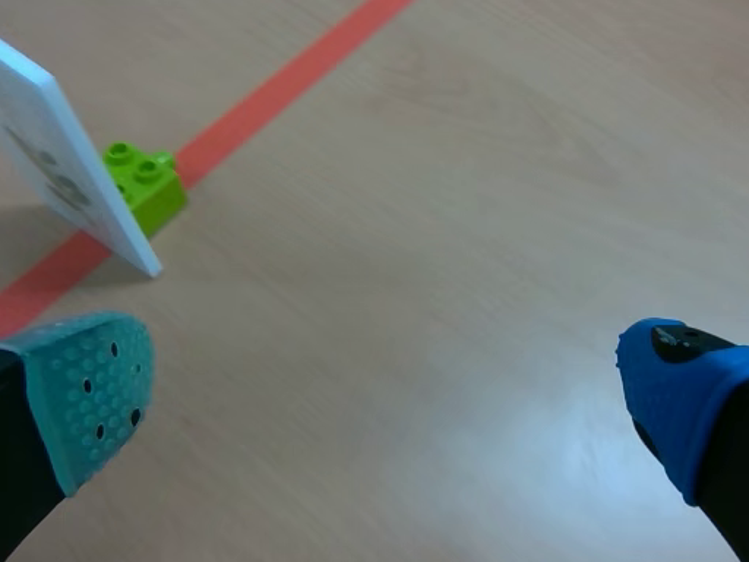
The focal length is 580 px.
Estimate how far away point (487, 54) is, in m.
0.309
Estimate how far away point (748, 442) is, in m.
0.080
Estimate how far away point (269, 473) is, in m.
0.212
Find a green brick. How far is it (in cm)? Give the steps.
Pixel: (152, 189)
Opposite edges: (129, 143), (170, 217)
Size in pixels = sqrt((170 - 129)^2 + (217 - 143)^2) = 85 px
True size: about 3.4 cm
Depth = focal length * true size / size in pixels = 580 * 3.4 / 85 = 23.2 cm
